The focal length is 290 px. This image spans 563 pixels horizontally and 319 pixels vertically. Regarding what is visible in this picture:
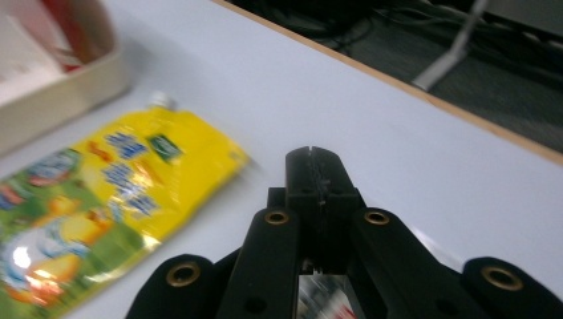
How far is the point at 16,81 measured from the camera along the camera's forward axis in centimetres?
33.7

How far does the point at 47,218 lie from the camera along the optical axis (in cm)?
21.1

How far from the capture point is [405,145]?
0.286 meters

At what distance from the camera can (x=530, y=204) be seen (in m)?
0.246

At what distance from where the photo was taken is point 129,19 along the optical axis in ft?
1.442

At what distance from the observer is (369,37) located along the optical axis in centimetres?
159.8

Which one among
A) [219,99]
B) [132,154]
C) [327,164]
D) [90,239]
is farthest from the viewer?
[219,99]

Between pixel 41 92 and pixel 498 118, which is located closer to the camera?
pixel 41 92

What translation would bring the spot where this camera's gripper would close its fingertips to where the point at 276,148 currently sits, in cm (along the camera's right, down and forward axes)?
(-1.3, -1.7, 17.0)

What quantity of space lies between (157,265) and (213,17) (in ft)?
1.231

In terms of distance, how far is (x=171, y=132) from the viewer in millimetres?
277

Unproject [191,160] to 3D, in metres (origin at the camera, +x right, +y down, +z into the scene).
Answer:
(-0.078, 0.001, 0.253)

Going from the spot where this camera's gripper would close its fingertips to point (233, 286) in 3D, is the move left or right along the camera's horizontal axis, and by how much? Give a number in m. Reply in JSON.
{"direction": "left", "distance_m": 0.017}

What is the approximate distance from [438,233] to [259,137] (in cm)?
17.9

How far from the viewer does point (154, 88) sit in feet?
1.108

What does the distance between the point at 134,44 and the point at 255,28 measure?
17.0 cm

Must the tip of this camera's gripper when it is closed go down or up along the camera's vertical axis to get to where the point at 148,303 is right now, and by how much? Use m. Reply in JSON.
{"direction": "down", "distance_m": 0.018}

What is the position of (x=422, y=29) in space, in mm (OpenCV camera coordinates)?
(818, -743, 1651)

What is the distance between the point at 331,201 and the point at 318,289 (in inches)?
5.06

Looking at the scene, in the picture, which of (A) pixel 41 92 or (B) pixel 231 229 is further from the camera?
(A) pixel 41 92

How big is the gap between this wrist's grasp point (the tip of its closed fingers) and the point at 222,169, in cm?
13.6

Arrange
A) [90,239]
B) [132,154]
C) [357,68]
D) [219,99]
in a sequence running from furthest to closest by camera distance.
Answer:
[357,68], [219,99], [132,154], [90,239]

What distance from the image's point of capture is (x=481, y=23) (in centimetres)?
161.6

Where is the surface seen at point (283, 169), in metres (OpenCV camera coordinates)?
(0.002, 0.010, 0.267)

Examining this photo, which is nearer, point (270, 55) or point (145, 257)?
point (145, 257)

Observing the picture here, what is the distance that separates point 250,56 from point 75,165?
9.35 inches

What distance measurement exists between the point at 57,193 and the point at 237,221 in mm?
141
